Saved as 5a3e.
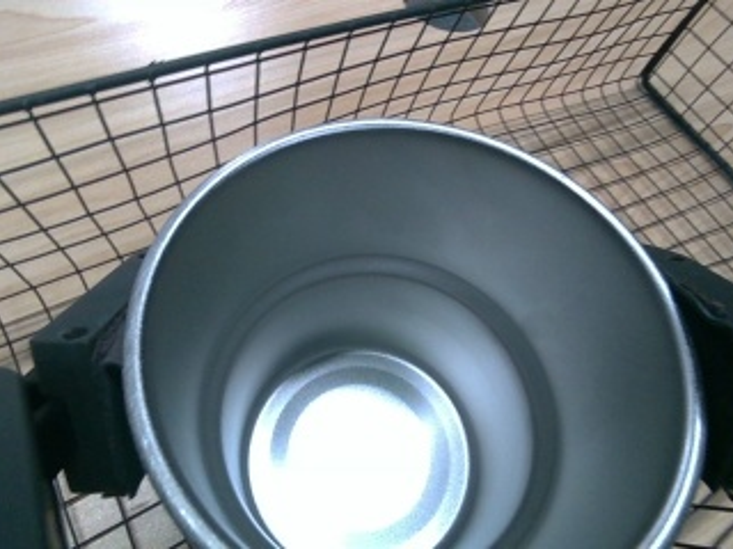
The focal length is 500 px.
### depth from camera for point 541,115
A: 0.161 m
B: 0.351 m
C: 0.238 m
C

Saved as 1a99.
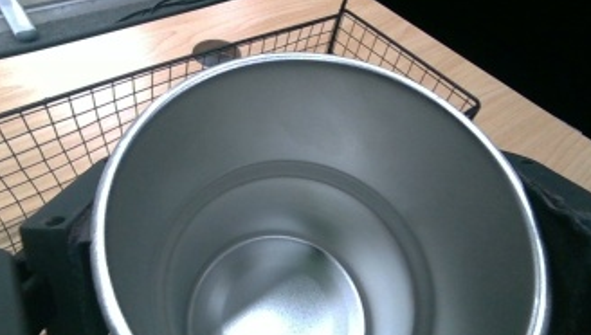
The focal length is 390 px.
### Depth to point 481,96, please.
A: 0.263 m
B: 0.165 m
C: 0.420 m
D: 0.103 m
C

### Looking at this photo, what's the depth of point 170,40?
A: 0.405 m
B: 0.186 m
A

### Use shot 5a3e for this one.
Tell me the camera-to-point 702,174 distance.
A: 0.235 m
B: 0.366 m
A

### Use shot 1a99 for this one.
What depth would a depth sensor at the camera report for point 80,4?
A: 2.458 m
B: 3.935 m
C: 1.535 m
C

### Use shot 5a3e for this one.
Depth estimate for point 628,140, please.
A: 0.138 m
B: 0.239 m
B

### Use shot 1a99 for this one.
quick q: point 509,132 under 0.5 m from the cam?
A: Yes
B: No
A

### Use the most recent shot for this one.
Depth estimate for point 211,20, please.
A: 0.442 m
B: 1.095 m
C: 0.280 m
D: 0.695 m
A

